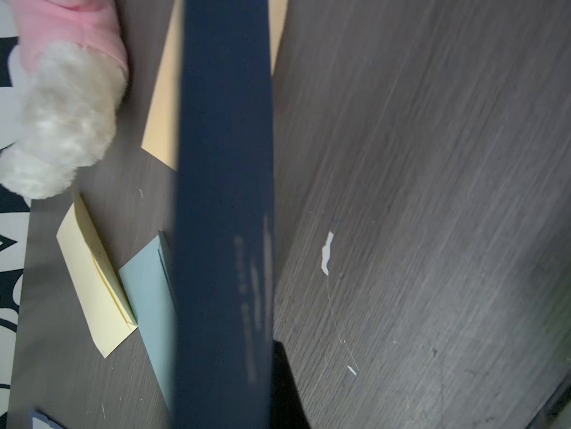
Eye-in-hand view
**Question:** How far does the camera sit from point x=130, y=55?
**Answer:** around 28.4cm

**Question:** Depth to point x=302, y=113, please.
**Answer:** around 19.9cm

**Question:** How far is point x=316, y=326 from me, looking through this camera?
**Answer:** around 20.4cm

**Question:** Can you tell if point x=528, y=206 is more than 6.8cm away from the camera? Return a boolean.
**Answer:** true

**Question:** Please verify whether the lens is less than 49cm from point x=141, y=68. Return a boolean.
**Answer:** true

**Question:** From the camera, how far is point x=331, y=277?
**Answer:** around 19.6cm

